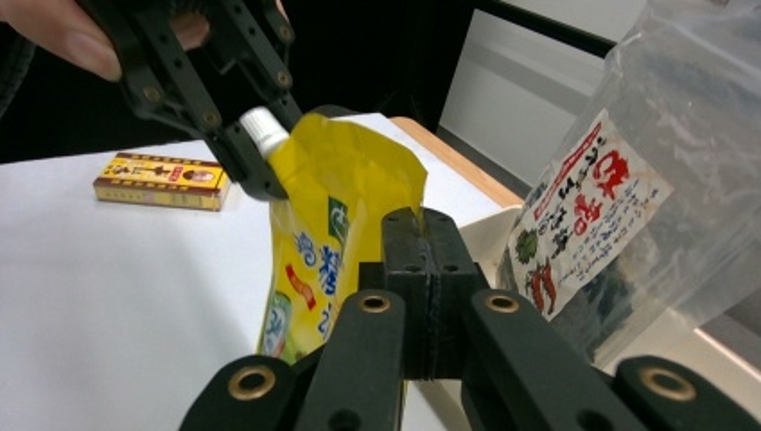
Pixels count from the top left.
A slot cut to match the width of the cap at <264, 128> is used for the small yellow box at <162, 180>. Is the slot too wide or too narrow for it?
too narrow
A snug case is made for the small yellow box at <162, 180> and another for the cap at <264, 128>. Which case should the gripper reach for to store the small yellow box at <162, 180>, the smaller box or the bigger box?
the bigger box
